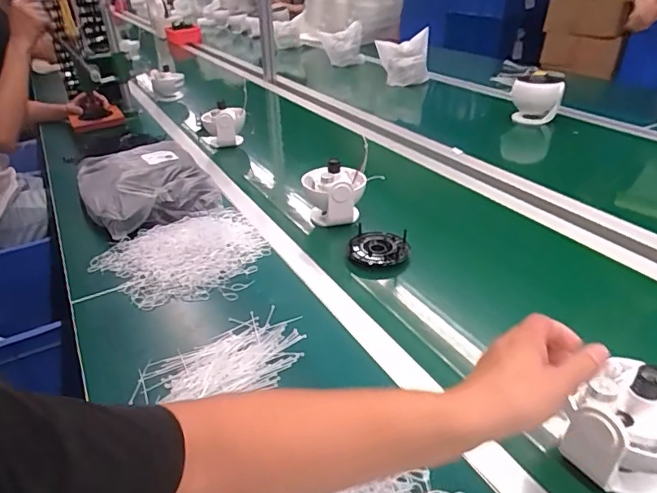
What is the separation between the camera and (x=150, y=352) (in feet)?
2.043

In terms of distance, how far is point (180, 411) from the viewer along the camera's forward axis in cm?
36.3

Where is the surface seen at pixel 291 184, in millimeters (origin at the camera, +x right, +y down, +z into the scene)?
(-138, -217, 1707)

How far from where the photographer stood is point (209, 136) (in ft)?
4.311

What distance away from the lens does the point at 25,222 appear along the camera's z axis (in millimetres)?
1264

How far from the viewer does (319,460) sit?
0.358 m

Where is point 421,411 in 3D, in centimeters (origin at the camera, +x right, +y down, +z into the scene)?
(6.9, 12.5, 37.0)

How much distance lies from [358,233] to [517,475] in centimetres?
43.2

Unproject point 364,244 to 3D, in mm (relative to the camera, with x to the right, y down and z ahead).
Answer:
(56, -4, 824)

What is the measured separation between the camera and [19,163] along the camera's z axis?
4.569 feet

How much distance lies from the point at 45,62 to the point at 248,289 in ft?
5.751

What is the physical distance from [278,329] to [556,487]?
359 mm

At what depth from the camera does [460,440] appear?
0.379m

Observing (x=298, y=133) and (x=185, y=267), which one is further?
(x=298, y=133)

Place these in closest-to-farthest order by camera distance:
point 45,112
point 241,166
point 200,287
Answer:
point 200,287
point 241,166
point 45,112

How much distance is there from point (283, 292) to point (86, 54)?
1017 mm

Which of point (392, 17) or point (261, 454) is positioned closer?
point (261, 454)

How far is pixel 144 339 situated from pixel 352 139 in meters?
1.014

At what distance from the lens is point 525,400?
0.381 m

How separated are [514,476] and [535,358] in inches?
9.39

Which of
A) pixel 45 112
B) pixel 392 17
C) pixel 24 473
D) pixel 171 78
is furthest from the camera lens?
pixel 392 17

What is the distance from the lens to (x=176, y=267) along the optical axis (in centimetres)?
76.9

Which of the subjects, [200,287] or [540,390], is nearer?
[540,390]
